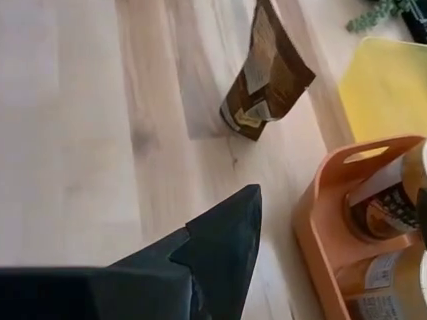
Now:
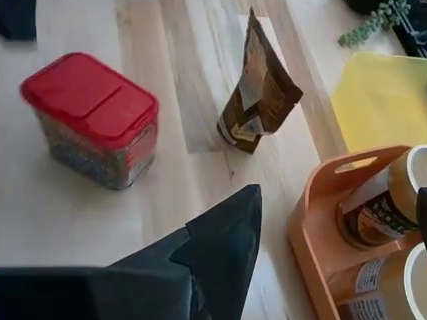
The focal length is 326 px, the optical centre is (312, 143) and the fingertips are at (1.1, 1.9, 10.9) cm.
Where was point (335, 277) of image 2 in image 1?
[342, 271]
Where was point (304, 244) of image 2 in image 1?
[311, 236]
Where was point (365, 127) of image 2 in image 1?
[374, 116]
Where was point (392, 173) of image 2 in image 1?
[406, 164]
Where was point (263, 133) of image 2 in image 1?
[269, 119]
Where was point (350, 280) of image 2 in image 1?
[359, 275]
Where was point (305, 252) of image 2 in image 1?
[312, 244]
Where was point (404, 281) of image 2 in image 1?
[420, 278]
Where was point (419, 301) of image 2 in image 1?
out of view
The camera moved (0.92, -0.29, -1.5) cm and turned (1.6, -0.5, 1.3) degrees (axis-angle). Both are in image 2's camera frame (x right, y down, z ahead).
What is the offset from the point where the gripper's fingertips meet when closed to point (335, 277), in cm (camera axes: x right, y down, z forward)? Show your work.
Match in image 1: (342, 271)
Lens distortion: small
Corrected for the turn = (342, 271) rotated by (-1.6, 0.5, -1.3) degrees = (348, 281)
Shift in x = 348 − 335 = 13 px
Pixels from centre = 348 − 312 = 36 px
Depth = (focal length × move right − pixels from centre × move ahead) ÷ shift = (326 × 0.92 − 36 × (-1.5)) ÷ 13 = (299.92 − (-54)) ÷ 13 = 353.92 ÷ 13 = 27.2 cm
Right of the camera = (x − centre x) × depth ÷ focal length = (335 − 312) × 27.2 ÷ 326 = 1.9 cm
Down from the camera = (y − centre y) × depth ÷ focal length = (277 − 143) × 27.2 ÷ 326 = 11.2 cm
From the fingertips = (right, down, depth) − fingertips = (1.9, 11.2, 27.2) − (1.1, 1.9, 10.9) = (0.8, 9.3, 16.3) cm
If I closed now, would that point be between the fingertips? no
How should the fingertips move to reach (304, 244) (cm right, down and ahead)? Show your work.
Match in image 1: (311, 236)
Lens distortion: small
Corrected for the turn = (311, 236) rotated by (-1.6, 0.5, -1.3) degrees = (316, 246)
Shift in x = 316 − 304 = 12 px
Pixels from centre = 316 − 312 = 4 px
Depth = (focal length × move right − pixels from centre × move ahead) ÷ shift = (326 × 0.92 − 4 × (-1.5)) ÷ 12 = (299.92 − (-6)) ÷ 12 = 305.92 ÷ 12 = 25.5 cm
Right of the camera = (x − centre x) × depth ÷ focal length = (304 − 312) × 25.5 ÷ 326 = -0.6 cm
Down from the camera = (y − centre y) × depth ÷ focal length = (244 − 143) × 25.5 ÷ 326 = 7.9 cm
From the fingertips = (right, down, depth) − fingertips = (-0.6, 7.9, 25.5) − (1.1, 1.9, 10.9) = (-1.7, 6.0, 14.6) cm
If I closed now, would that point be between the fingertips? no
